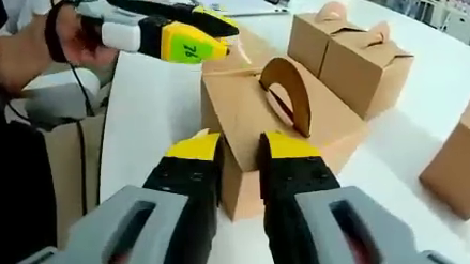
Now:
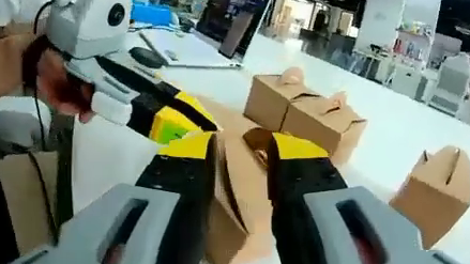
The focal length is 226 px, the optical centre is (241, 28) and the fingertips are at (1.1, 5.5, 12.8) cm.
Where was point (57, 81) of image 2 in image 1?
[75, 33]
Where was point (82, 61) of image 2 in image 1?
[92, 2]
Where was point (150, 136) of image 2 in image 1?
[161, 55]
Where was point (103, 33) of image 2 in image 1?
out of view
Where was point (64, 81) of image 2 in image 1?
[80, 29]
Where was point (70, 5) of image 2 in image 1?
out of view
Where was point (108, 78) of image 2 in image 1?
[117, 10]
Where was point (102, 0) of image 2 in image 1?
out of view
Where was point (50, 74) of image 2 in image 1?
[68, 29]
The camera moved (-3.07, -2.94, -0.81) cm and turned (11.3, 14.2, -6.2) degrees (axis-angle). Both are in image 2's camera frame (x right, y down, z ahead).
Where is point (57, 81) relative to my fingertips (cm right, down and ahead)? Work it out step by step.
Same point in image 1: (75, 33)
Lens distortion: too large to triangulate
Estimated depth ≈ 15.4 cm
Right of the camera ≈ -17.1 cm
Down from the camera ≈ 4.9 cm
From the fingertips = (right, down, depth) - fingertips = (-17.1, 4.9, 15.4) - (1.1, 5.5, 12.8) = (-18.2, -0.6, 2.6) cm
Between the fingers? no
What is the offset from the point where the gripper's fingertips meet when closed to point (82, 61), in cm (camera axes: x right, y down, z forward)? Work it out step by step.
Same point in image 1: (92, 2)
Lens distortion: too large to triangulate
Estimated depth ≈ 15.5 cm
Right of the camera ≈ -13.3 cm
Down from the camera ≈ 2.8 cm
From the fingertips = (right, down, depth) - fingertips = (-13.3, 2.8, 15.5) - (1.1, 5.5, 12.8) = (-14.4, -2.7, 2.7) cm
Between the fingers? no
